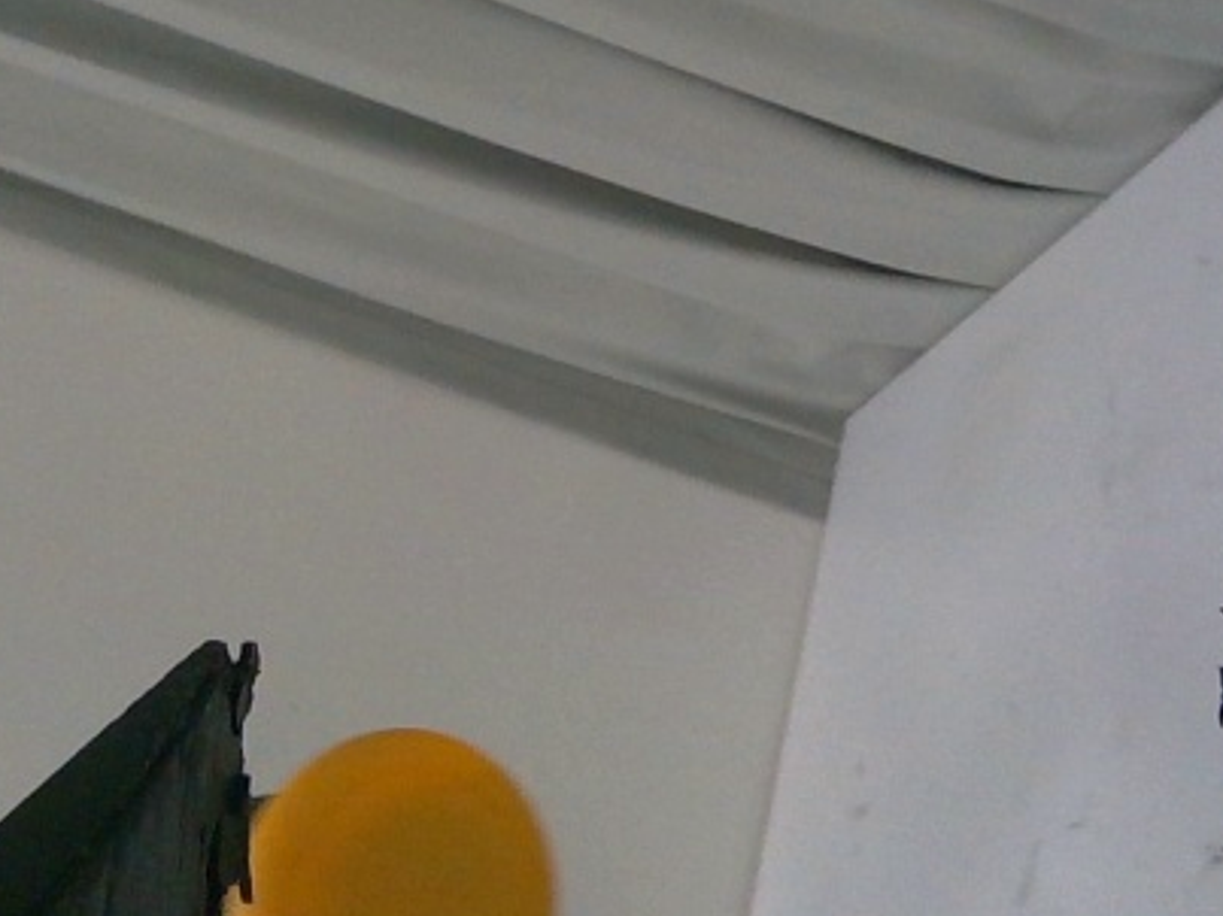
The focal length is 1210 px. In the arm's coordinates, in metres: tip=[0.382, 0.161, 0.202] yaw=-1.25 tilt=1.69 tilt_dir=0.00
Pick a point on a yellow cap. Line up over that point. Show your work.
Yellow cap: at (392, 911)
Going straight down, the gripper lands: right of the picture
Gap right in the picture ≈ -0.045 m
Gap up in the picture ≈ 0.019 m
Picture right, in the arm's axes = (cos(yaw), sin(yaw)) = (cos(-1.25), sin(-1.25)) = (0.315, -0.949)
Picture up, in the arm's axes = (-sin(yaw), cos(yaw)) = (0.949, 0.315)
Move = gap right × picture right + gap up × picture up = -0.045 × (0.315, -0.949) + 0.019 × (0.949, 0.315) = (0.004, 0.049) m
New position = tip + move = (0.382, 0.161) + (0.004, 0.049) = (0.386, 0.210) m
Distance to move = √(0.004² + 0.049²) = 0.049 m
Lined up before the move (within 0.02 m)? 0.049 ≥ 0.02, so no
